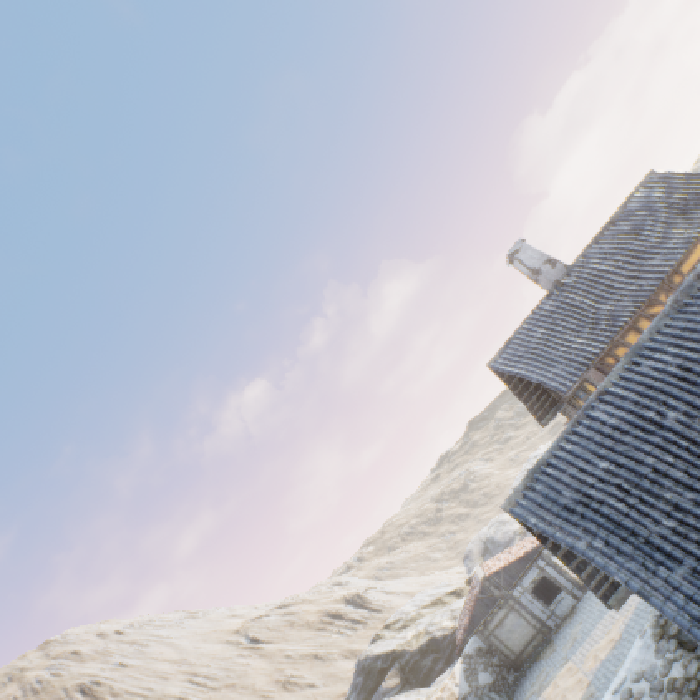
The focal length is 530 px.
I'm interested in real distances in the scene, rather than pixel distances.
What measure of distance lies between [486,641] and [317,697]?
117 feet

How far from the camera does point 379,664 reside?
37.8 meters

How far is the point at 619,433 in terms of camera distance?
902cm

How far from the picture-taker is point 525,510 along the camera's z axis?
30.1ft

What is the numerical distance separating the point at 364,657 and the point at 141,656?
2020 inches

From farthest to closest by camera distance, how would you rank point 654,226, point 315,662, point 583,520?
1. point 315,662
2. point 654,226
3. point 583,520

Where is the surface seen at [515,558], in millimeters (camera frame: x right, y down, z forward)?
(9164, 11620, 28063)

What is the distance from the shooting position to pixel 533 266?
71.7ft

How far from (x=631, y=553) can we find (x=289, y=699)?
196 ft

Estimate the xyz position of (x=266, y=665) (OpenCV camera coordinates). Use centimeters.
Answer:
(-1055, 4007, 6265)

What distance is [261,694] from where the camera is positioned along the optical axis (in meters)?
56.8

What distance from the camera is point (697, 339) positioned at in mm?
9257

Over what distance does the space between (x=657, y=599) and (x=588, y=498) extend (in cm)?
198

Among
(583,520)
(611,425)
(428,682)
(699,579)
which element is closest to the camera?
(699,579)

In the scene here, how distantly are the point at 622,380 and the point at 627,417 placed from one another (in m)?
0.86

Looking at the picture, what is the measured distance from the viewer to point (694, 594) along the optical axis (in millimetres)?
6580

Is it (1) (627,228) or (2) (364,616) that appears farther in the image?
(2) (364,616)

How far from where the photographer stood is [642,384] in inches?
368

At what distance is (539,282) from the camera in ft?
72.6

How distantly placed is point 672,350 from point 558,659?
20.0m

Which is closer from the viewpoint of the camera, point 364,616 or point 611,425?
point 611,425

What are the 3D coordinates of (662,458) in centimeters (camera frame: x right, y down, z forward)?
(499, 177, 824)

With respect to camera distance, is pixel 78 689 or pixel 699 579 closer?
pixel 699 579
